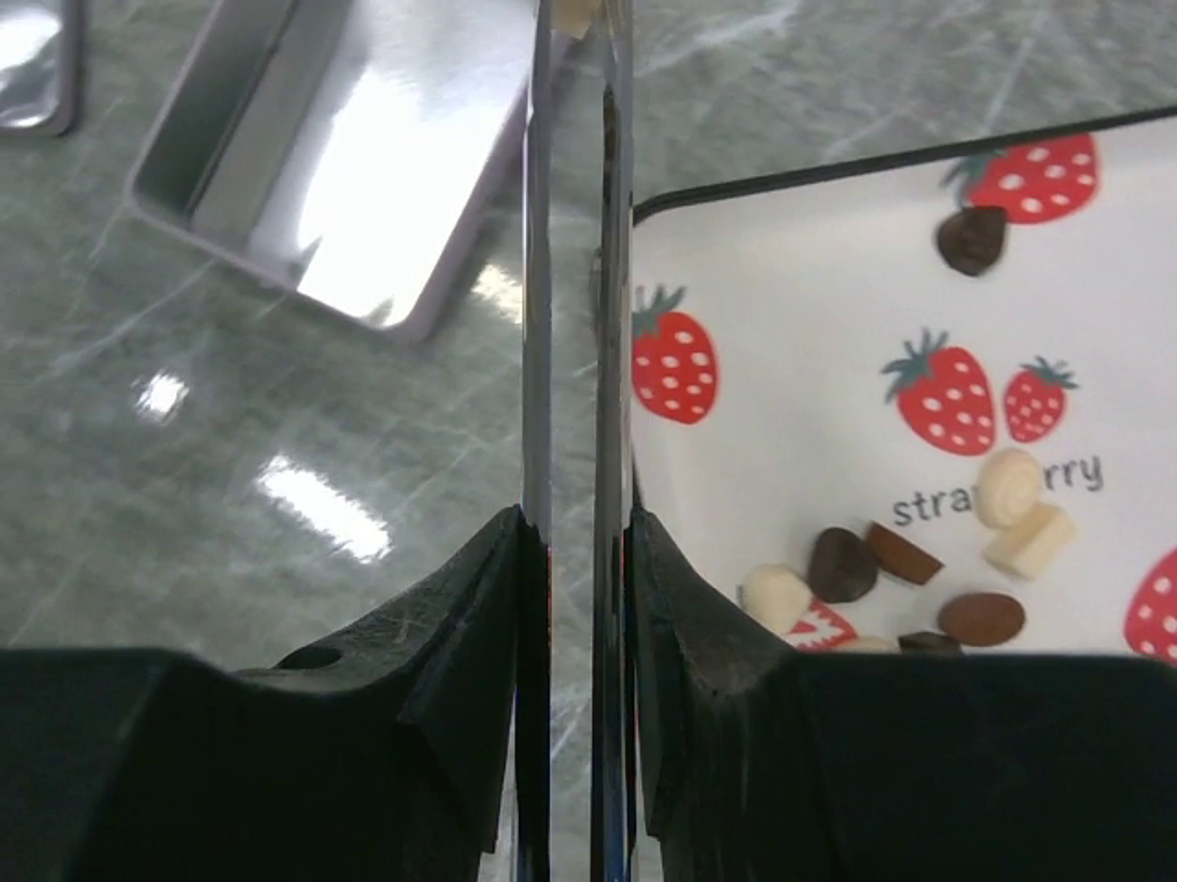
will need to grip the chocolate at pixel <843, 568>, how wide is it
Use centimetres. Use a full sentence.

The chocolate at pixel <843, 568> has a width of 3.0 cm.

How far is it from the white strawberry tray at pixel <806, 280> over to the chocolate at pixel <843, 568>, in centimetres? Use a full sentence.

Going straight from the white strawberry tray at pixel <806, 280> to the chocolate at pixel <843, 568> covers 13.2 cm.

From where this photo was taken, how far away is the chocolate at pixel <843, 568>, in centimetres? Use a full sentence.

The z-distance from the camera to the chocolate at pixel <843, 568> is 31.4 cm.

